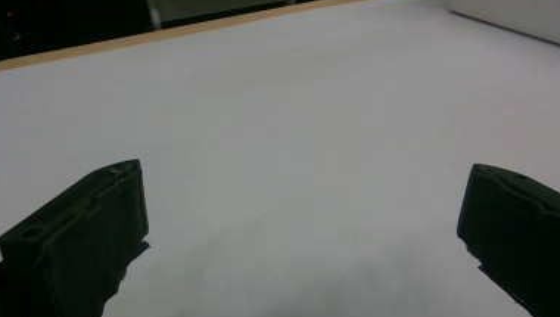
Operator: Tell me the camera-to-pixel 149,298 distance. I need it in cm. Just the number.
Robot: 14.3
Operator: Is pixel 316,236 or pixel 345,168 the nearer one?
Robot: pixel 316,236
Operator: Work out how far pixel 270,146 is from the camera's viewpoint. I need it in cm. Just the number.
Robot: 22.6
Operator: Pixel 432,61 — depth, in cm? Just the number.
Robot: 32.9
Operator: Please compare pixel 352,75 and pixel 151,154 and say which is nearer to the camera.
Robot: pixel 151,154
